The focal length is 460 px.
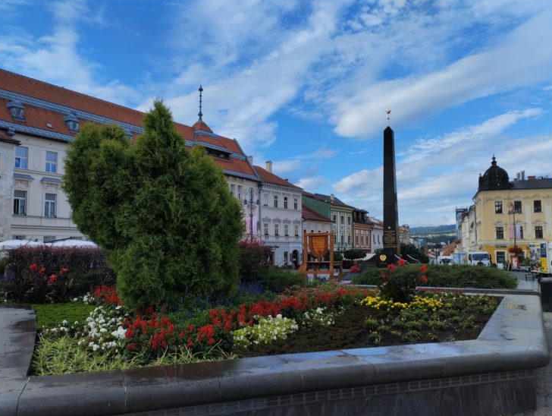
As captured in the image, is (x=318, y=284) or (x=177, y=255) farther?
(x=318, y=284)

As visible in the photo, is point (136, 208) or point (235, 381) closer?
point (235, 381)

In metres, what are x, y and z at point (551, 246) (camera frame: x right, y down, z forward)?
(19.82, 2.76, 33.09)

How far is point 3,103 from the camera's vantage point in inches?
1297

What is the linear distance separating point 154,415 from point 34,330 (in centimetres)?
356

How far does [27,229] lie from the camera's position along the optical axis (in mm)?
32623

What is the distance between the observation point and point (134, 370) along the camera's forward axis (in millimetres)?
4101

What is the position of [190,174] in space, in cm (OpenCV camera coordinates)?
(-145, -56, 773)

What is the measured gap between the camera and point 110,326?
6.56m

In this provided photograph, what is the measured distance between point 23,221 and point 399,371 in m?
34.0

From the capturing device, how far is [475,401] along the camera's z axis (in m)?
4.75

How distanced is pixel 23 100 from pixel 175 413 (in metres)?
37.5

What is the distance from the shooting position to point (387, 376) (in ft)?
14.2

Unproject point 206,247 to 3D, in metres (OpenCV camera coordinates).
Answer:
(-1.18, 0.66, 7.74)

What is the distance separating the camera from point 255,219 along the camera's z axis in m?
53.8

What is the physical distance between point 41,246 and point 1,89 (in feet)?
80.2

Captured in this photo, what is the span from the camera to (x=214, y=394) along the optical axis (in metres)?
3.75

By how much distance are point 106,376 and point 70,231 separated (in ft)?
114

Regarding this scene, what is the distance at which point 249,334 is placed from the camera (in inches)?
239

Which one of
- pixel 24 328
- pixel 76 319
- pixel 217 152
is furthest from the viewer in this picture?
pixel 217 152

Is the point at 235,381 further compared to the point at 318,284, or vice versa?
the point at 318,284

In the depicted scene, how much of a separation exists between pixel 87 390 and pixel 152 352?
1742 mm

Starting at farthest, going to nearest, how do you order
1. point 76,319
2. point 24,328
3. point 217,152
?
1. point 217,152
2. point 76,319
3. point 24,328
